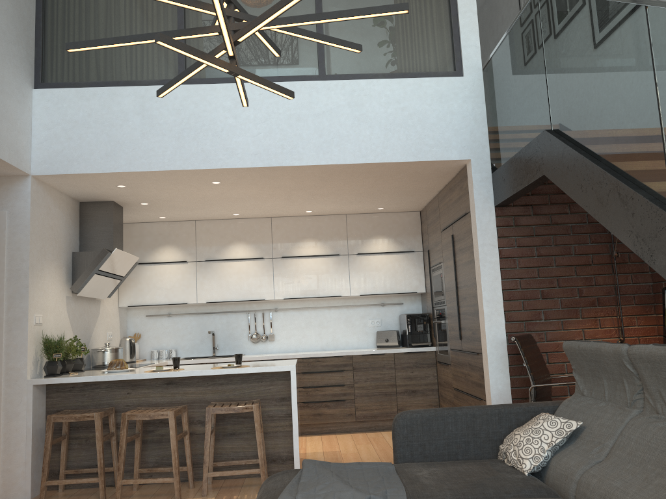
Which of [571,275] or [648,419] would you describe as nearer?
[648,419]

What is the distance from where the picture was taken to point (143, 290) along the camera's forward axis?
643cm

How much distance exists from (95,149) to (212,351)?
9.76 feet

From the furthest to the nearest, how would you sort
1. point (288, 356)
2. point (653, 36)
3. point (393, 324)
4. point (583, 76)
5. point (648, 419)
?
point (393, 324) → point (288, 356) → point (583, 76) → point (653, 36) → point (648, 419)

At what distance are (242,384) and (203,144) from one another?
6.30 ft

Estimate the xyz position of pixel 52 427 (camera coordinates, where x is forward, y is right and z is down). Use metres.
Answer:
(4.09, -1.99, 1.26)

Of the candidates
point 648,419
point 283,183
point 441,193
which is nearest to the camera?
point 648,419

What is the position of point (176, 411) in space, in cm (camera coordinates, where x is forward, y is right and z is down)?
(405, -110, 114)

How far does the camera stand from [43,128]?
451cm

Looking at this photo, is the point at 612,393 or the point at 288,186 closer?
the point at 612,393

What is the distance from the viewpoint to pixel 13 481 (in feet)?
13.6

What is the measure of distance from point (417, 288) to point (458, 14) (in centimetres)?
298

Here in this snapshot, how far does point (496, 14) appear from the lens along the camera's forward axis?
25.5 ft

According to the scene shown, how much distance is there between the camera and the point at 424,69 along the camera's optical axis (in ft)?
15.6

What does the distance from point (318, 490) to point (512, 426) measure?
1204 mm

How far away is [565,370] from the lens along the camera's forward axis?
4449 millimetres

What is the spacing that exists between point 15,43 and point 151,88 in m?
1.00

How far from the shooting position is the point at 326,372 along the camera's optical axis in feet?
20.1

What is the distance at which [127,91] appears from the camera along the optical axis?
4.58 metres

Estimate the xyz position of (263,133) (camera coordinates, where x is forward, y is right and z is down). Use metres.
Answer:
(4.59, -0.56, -0.92)

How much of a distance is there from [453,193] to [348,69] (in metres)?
1.44

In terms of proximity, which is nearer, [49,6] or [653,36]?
[653,36]

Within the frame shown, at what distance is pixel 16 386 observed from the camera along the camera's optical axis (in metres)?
4.24
